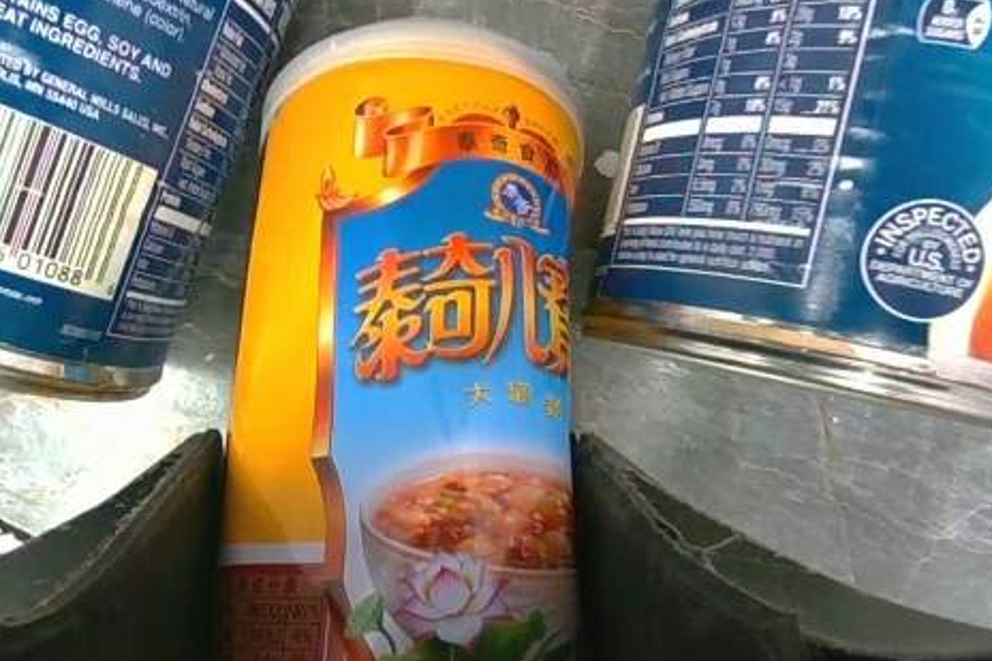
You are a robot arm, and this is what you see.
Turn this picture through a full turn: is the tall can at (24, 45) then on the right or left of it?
Left
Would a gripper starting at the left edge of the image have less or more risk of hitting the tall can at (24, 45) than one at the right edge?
More
